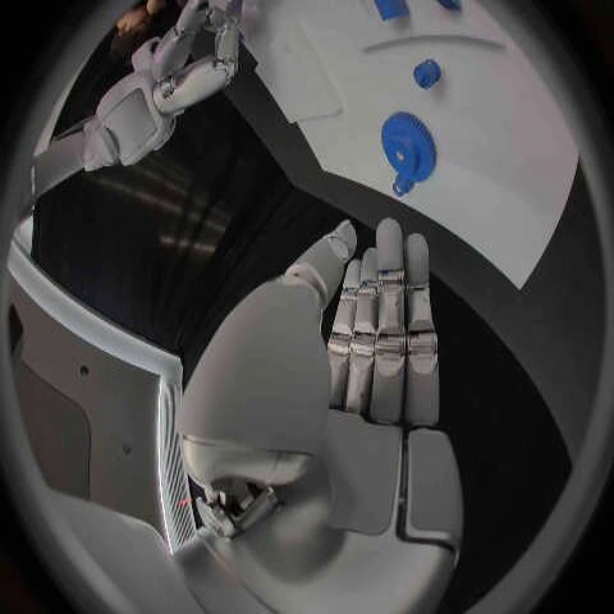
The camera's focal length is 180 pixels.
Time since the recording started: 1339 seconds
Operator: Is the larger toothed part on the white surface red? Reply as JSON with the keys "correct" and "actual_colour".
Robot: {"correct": false, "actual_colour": "blue"}
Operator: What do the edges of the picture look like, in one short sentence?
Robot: The edges are dark and rounded, as in a fisheye view.
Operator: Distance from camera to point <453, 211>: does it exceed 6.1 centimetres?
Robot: yes
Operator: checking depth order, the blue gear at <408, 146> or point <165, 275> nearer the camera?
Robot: the blue gear at <408, 146>
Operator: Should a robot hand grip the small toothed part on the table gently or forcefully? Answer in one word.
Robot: Gently
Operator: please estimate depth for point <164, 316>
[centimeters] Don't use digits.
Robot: one hundred twelve centimetres
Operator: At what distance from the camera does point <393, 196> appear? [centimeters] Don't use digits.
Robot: twenty-one centimetres
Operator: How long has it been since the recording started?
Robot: 1339 seconds
